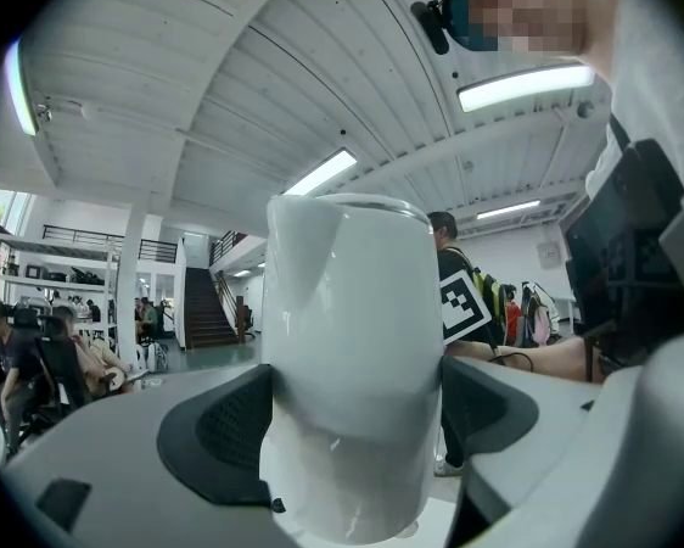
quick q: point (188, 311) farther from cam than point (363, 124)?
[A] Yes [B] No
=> A
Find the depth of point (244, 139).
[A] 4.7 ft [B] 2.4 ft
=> A
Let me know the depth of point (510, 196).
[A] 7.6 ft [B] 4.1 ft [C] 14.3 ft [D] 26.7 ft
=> A
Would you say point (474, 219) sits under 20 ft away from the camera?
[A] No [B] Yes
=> B
